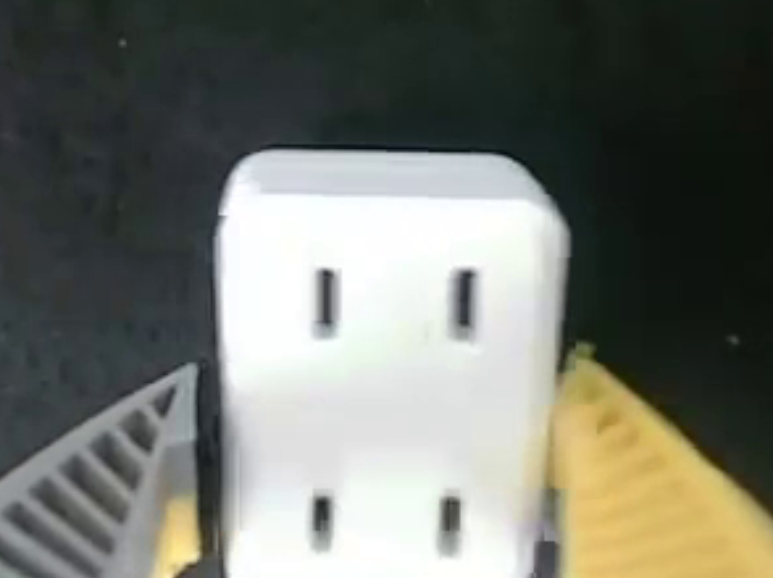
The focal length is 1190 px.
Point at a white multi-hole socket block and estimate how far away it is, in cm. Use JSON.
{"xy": [387, 282], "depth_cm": 11.1}
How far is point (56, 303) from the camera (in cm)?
14.5
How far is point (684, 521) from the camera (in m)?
0.10
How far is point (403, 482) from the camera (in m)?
0.12
